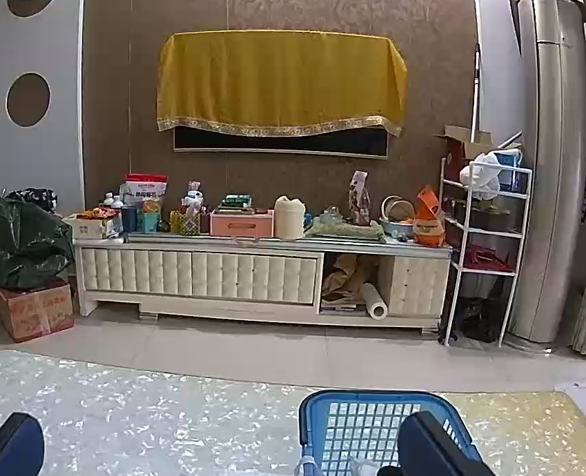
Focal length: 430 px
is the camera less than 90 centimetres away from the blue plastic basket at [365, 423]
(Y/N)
Y
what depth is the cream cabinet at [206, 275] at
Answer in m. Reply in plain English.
In this image, the depth of the cream cabinet at [206, 275] is roughly 1.772 metres.
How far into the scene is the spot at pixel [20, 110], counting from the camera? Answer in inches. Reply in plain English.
Seen from the camera, the spot at pixel [20, 110] lies at a depth of 75.0 inches.
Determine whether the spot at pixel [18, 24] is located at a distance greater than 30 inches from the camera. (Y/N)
Y
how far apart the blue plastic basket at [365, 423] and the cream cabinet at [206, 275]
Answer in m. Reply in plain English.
The real-world distance between the blue plastic basket at [365, 423] and the cream cabinet at [206, 275] is approximately 1.404 metres.
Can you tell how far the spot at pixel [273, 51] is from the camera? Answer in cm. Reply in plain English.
Relative to the camera, the spot at pixel [273, 51] sits at a depth of 183.0 centimetres.
